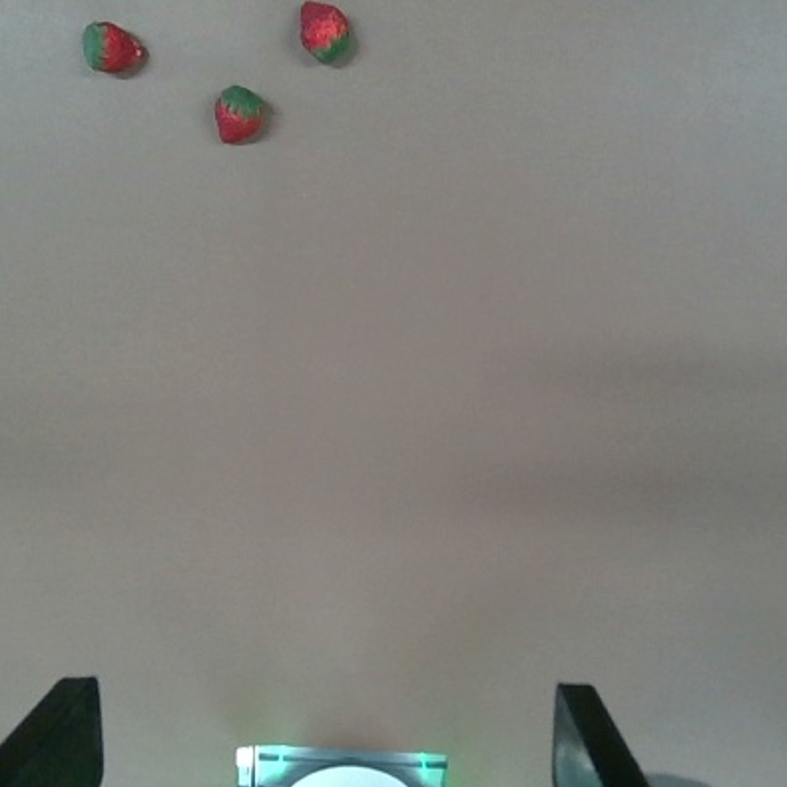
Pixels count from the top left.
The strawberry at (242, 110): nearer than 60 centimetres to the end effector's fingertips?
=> Yes
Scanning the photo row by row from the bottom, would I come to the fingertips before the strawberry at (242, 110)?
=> Yes
